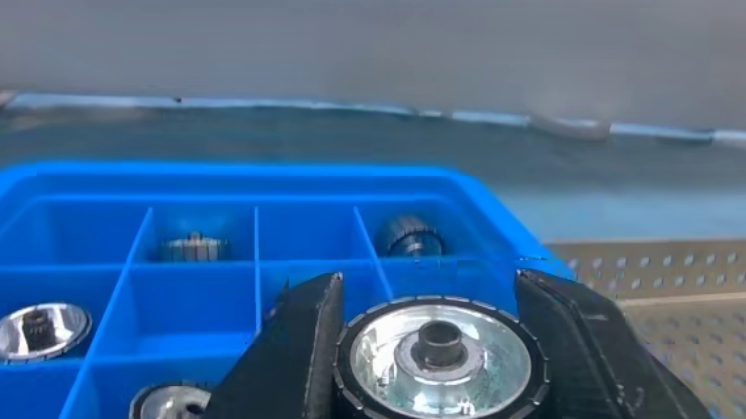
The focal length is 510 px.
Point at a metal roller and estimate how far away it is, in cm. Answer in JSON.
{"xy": [441, 377], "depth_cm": 7.6}
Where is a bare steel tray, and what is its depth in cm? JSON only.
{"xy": [709, 304], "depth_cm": 29.8}
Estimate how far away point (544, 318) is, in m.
0.08
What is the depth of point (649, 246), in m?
0.28
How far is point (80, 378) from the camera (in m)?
0.15
